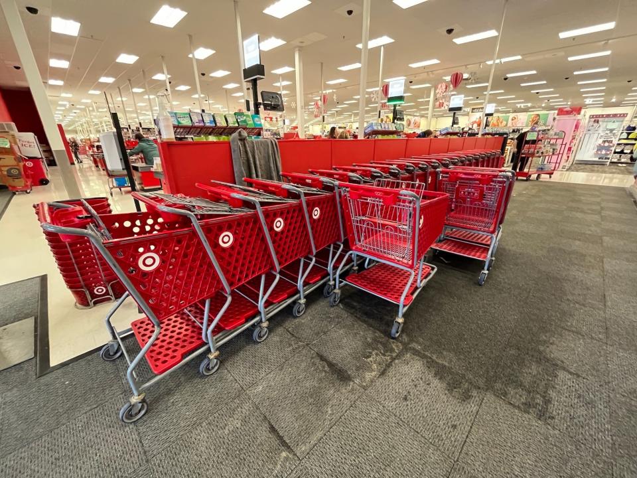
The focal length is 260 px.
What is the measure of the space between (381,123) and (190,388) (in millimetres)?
5458

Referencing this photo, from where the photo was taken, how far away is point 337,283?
7.74 feet

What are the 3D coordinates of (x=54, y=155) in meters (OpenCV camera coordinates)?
(-3.66, -1.15, 3.54)

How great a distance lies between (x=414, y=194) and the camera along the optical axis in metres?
1.71

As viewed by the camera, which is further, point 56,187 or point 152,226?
point 56,187

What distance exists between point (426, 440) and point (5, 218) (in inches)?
306

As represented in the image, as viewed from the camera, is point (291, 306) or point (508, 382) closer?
point (508, 382)

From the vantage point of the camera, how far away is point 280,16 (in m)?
6.70

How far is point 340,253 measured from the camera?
304 centimetres

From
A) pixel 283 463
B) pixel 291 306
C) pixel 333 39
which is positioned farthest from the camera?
pixel 333 39

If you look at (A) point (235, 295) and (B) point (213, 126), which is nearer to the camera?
(A) point (235, 295)

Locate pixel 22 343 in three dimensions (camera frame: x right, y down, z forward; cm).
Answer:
(-223, 79, 193)

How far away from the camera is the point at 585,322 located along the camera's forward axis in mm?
2117

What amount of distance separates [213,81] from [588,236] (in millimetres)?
16410

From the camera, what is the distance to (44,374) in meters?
1.69

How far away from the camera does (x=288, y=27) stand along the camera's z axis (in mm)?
7363

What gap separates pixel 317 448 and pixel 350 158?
3.45 meters

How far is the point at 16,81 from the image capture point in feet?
42.2

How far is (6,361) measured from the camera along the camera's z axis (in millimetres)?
1793

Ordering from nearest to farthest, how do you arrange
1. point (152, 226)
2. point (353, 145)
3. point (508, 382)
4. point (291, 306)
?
point (508, 382)
point (152, 226)
point (291, 306)
point (353, 145)

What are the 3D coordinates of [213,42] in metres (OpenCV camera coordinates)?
(-3.44, -6.46, 8.42)

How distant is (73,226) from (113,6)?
742 centimetres

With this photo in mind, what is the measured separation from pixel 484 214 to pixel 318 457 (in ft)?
10.0
